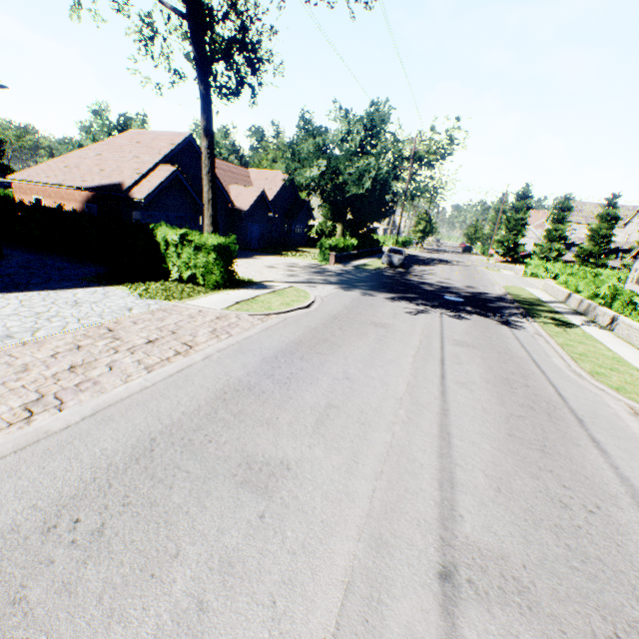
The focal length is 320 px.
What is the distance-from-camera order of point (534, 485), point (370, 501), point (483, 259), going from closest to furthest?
point (370, 501) → point (534, 485) → point (483, 259)

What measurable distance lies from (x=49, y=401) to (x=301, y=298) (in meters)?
9.34

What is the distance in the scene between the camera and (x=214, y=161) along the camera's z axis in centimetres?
1302

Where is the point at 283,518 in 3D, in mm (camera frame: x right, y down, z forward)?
(-422, 2305, 3697)

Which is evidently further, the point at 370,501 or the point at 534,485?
the point at 534,485

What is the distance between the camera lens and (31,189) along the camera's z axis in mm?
21234

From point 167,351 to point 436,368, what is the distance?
6.63 metres

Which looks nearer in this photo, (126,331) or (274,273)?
(126,331)

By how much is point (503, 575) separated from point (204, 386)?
5198 millimetres

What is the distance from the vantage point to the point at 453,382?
762cm

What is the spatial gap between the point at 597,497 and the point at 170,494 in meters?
5.85

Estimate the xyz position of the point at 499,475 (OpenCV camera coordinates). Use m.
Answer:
(2.70, 2.34, 4.79)

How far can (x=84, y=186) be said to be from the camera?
19141 mm

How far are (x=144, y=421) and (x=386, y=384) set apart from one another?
4759 millimetres

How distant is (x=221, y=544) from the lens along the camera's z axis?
10.9 ft

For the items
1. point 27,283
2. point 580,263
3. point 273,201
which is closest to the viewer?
point 27,283

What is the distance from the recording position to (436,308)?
15.2m

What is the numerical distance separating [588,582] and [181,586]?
417cm

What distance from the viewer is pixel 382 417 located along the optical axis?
5891 millimetres

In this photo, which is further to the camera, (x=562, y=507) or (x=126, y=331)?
(x=126, y=331)

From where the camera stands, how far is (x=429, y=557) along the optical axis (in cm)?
346

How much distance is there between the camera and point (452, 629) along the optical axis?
2854mm

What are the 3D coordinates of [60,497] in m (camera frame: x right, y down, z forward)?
(-2.92, 2.01, 3.60)
